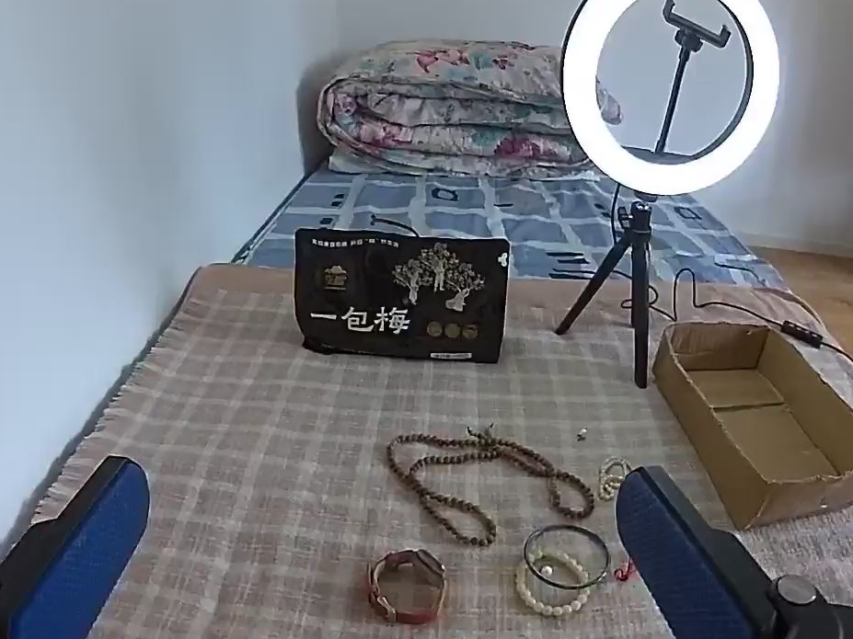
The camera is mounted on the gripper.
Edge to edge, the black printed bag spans 5.6 inches.
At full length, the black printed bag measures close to 9.3 inches.
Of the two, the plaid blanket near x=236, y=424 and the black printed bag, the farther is the black printed bag.
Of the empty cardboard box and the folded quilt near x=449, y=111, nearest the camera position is the empty cardboard box.
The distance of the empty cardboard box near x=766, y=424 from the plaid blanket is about 22.4 inches.
